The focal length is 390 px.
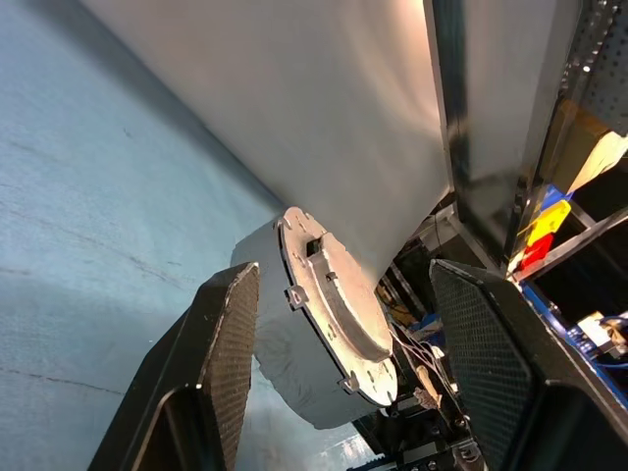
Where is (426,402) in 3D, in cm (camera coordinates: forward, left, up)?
(17.6, -5.2, -7.5)

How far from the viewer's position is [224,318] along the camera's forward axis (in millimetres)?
72

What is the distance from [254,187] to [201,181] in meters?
0.224

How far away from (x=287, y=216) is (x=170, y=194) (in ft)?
0.776

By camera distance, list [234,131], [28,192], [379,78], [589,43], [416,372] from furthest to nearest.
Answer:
[379,78] → [234,131] → [589,43] → [28,192] → [416,372]

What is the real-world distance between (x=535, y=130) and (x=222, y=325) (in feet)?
2.298

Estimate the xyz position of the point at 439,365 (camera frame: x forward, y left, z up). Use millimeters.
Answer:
(202, -66, -66)

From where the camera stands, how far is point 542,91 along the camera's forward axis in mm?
550

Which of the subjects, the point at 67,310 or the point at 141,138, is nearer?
the point at 67,310

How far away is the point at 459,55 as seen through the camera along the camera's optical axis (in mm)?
695

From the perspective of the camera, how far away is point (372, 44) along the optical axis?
2.315 ft

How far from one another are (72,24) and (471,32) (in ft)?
1.858

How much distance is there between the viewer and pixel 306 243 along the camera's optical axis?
153mm

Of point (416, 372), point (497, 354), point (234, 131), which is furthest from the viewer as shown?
point (234, 131)

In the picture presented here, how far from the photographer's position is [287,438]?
0.929 feet

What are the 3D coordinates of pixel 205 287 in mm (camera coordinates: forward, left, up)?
(82, 23, -10)

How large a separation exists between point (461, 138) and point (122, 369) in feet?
2.987

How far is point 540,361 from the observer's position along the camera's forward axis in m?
0.061

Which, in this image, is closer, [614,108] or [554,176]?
[614,108]

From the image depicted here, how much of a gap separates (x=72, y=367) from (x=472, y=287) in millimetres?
164

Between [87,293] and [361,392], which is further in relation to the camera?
[87,293]

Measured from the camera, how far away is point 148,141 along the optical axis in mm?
382

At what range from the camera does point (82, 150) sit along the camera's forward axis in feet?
0.878
